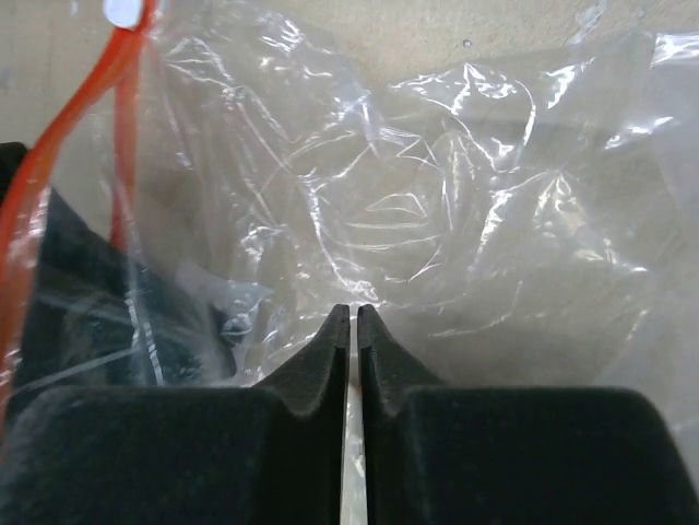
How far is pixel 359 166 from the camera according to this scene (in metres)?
0.165

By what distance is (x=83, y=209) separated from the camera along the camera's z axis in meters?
0.245

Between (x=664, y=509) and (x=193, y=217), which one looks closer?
(x=664, y=509)

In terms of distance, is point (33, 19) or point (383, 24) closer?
point (383, 24)

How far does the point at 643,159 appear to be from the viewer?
124mm

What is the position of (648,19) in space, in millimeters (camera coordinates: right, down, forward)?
(83, -71, 120)

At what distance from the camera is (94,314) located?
15.2 centimetres

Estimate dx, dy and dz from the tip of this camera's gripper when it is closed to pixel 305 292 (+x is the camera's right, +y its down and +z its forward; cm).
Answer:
(-2.1, -0.6, 3.3)

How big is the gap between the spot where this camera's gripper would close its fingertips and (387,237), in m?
0.033

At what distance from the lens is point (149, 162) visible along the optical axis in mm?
218

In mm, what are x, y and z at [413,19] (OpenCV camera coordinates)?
(20, -88, 150)

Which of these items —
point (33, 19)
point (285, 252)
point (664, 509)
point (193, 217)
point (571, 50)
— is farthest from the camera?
point (33, 19)

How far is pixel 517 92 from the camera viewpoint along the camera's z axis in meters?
0.137

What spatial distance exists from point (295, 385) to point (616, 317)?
0.346ft

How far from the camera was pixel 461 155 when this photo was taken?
14.8 centimetres

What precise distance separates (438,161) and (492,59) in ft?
0.120

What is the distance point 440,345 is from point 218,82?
15.0cm

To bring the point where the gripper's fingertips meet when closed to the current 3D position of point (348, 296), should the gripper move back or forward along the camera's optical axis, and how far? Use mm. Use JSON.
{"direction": "forward", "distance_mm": 24}

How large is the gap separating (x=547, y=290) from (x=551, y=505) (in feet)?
0.398

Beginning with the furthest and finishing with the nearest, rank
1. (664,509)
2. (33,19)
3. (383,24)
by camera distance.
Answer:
(33,19)
(383,24)
(664,509)

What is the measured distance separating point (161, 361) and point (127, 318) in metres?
0.021

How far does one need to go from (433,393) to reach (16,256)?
6.18 inches

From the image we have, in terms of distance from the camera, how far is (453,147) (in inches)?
5.84

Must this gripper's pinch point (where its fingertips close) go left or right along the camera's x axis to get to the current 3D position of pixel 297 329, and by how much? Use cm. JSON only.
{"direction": "left", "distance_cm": 2.5}

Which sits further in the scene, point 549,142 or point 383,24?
point 383,24

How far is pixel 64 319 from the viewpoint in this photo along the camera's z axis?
14.6 centimetres

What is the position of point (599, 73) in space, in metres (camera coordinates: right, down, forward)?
(0.073, -0.058, 0.127)
